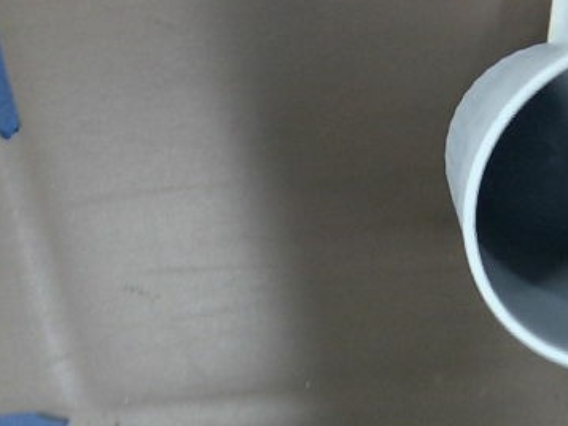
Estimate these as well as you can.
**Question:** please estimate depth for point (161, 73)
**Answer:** 27.9cm

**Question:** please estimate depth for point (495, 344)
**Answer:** 28.7cm

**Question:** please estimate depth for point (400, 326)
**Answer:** 29.0cm

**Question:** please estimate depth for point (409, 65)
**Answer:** 26.6cm

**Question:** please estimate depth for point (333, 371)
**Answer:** 29.9cm

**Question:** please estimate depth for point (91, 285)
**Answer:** 30.3cm

